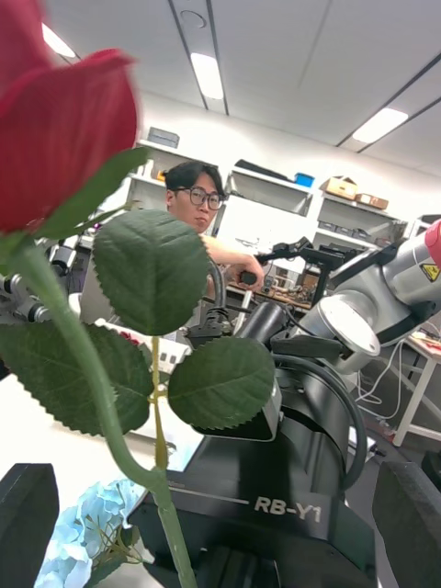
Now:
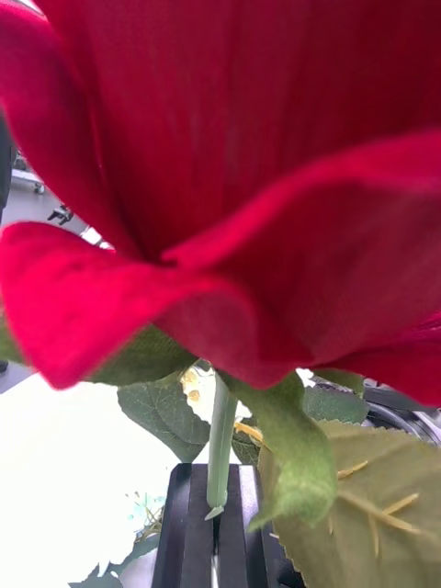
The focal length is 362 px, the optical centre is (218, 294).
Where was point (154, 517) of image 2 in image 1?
[110, 540]
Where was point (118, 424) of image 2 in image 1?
[56, 455]
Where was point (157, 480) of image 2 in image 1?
hidden
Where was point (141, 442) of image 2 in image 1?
[84, 469]
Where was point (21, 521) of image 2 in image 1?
out of view
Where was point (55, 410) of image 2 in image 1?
out of view
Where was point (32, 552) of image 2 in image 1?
out of view
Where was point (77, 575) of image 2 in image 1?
out of view
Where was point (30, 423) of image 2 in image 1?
out of view
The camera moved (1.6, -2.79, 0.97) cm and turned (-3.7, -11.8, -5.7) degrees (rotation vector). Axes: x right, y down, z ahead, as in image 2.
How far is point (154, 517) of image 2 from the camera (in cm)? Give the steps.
Same point in image 1: (110, 540)
Lens distortion: too large to triangulate
Depth ≈ 49.9 cm
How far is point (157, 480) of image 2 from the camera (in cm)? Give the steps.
Same point in image 1: hidden, so can't triangulate
Depth ≈ 55.7 cm
